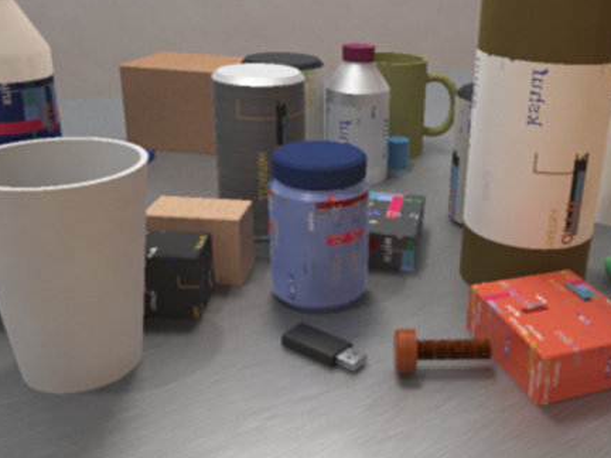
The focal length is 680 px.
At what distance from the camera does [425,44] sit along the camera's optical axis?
2.818 metres

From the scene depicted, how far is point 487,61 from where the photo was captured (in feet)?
1.291

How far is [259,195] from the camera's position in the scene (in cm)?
50.6

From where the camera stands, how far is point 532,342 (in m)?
0.332

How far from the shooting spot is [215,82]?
49.0 centimetres

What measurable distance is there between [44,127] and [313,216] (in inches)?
9.43

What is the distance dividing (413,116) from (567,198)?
32.0 cm

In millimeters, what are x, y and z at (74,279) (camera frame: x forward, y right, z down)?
(331, -102, 22)

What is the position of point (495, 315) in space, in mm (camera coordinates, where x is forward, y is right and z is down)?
(363, 104, 48)

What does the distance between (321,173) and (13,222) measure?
15.3 cm

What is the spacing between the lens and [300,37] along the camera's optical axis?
9.337 feet

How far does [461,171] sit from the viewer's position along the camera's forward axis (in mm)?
524

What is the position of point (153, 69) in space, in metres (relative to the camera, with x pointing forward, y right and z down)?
(0.706, -0.147, -0.158)

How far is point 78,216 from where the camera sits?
1.043ft

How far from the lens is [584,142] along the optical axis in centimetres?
38.4

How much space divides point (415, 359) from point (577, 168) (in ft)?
0.503
